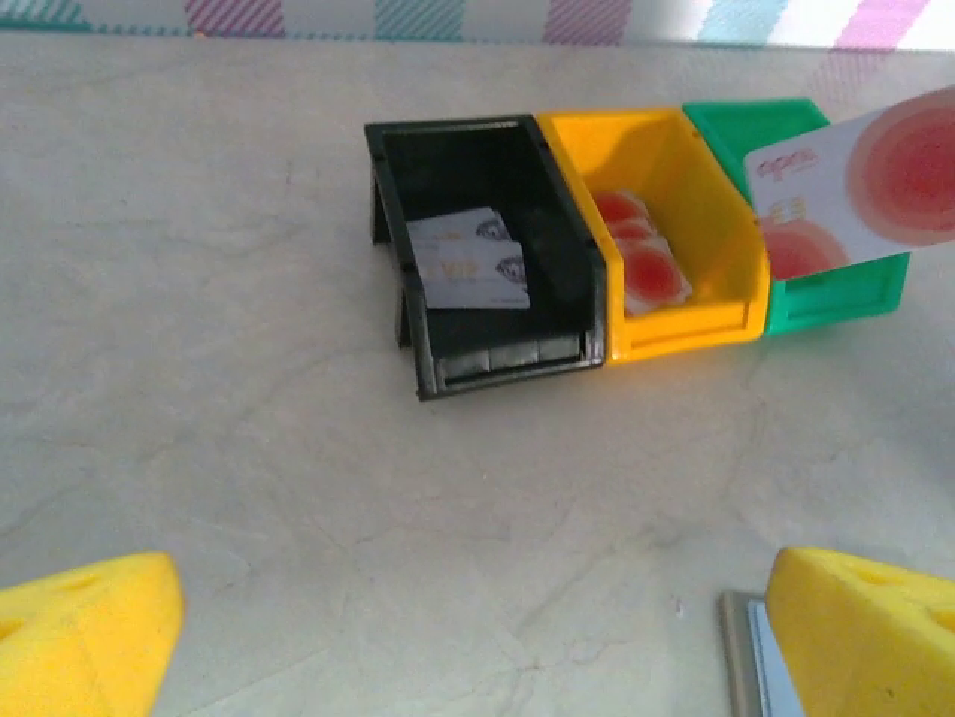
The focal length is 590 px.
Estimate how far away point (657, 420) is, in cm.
38.8
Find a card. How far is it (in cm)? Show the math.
Pixel: (857, 190)
Edges: (846, 121), (885, 256)
Size in pixels = √((885 − 846)² + (256 − 121)²) = 141 px
Physical size ≈ 5.4 cm
Depth = focal length × physical size ÷ size in pixels = 590 × 5.4 ÷ 141 = 22.6 cm
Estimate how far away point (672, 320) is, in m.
0.376
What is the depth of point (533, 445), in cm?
36.8
